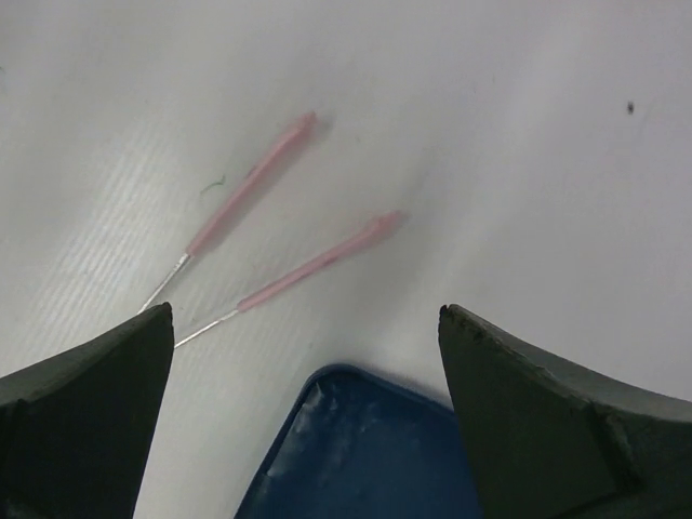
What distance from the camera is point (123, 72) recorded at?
0.810 ft

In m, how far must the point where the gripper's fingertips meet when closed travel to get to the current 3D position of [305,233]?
0.118

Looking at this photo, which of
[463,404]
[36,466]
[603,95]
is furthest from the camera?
[603,95]

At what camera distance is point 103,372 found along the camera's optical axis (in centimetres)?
9.5

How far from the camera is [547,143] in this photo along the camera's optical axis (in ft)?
0.878

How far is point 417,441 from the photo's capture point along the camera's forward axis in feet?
0.898

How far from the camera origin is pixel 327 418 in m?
0.269

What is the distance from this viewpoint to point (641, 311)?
28.1 cm

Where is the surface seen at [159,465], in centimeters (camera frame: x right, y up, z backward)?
(-11.1, -12.3, -26.8)

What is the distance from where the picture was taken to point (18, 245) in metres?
0.251

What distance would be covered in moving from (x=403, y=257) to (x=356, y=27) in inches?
5.06

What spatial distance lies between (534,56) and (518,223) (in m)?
0.091

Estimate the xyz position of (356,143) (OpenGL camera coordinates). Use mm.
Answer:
(5, 64, -260)

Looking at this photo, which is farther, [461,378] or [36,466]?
[461,378]

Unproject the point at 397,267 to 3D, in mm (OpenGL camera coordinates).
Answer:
(28, -5, -268)

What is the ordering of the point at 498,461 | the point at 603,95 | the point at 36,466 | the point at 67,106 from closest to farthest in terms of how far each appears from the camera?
the point at 36,466
the point at 498,461
the point at 67,106
the point at 603,95

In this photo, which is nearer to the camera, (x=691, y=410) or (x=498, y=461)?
(x=691, y=410)

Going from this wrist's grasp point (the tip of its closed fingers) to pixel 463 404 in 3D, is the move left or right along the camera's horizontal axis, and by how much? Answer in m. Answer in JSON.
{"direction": "right", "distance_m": 0.045}

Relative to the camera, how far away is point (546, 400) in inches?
3.30

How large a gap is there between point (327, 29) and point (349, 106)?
43 mm

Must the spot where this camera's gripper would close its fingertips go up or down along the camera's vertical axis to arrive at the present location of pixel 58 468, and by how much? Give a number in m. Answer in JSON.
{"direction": "down", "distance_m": 0.019}

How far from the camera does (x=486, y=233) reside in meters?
0.270

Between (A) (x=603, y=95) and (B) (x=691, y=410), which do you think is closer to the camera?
(B) (x=691, y=410)

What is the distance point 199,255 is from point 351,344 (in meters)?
0.100

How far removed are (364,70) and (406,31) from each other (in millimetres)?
30

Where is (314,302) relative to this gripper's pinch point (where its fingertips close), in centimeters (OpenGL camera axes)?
(-0.5, -0.7, -11.7)
